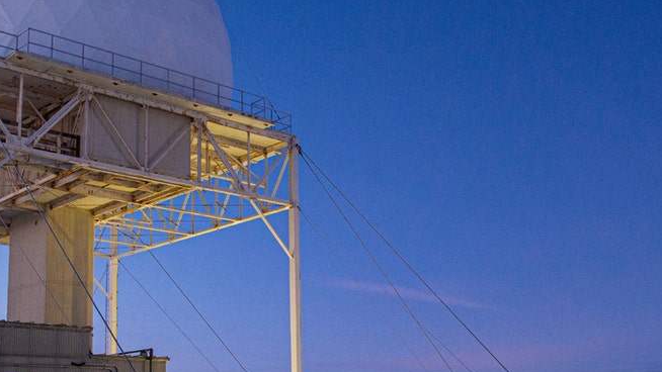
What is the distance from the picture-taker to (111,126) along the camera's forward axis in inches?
1269

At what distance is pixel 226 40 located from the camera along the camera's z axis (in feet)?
126

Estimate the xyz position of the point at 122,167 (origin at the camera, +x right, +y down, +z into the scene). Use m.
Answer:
(-7.07, -0.63, 32.22)

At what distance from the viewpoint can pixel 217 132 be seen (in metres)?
36.5

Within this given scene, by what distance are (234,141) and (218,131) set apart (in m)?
1.17

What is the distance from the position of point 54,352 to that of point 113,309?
15677 millimetres

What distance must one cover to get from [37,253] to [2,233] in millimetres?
5352

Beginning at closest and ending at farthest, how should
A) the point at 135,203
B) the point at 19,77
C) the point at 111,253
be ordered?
the point at 19,77, the point at 135,203, the point at 111,253

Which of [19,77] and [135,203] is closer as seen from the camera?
[19,77]

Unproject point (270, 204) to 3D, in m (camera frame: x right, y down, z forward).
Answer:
(-2.37, 0.74, 37.19)

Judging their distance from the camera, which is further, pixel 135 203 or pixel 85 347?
pixel 135 203

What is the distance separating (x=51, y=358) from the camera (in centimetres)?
3074

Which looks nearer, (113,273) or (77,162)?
(77,162)

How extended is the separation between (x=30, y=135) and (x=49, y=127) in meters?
0.62

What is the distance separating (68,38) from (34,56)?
7.76ft

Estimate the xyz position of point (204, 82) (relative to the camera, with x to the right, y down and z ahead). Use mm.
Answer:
(-4755, -3903, 35862)

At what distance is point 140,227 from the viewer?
42773mm

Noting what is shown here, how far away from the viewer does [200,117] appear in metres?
34.6

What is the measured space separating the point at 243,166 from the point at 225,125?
2986 mm

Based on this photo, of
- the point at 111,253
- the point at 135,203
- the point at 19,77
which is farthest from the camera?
the point at 111,253

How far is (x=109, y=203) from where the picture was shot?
3864 cm

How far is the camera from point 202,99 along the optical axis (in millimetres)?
35252

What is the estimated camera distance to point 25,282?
38738 millimetres
